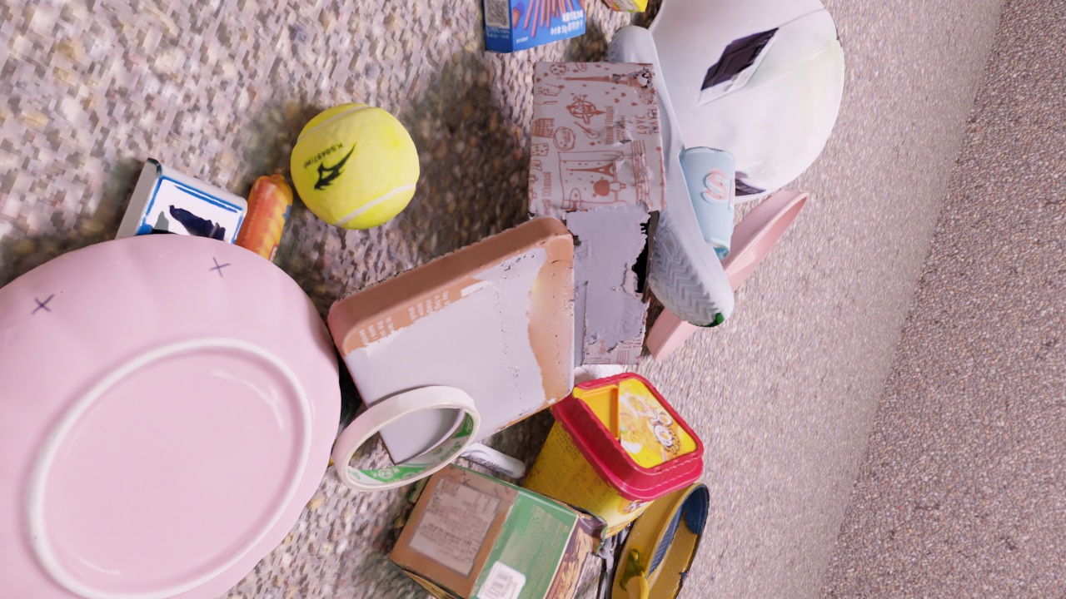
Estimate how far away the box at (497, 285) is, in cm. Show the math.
Edges: (658, 121), (384, 446)
Real size ≈ 26.5 cm
Size in the image = √((658 − 384)² + (446 − 121)²) = 425 px
Focal length ≈ 760 px
Distance from the camera = focal length × real size ÷ size in the image = 760 × 26.5 ÷ 425 = 47.4 cm
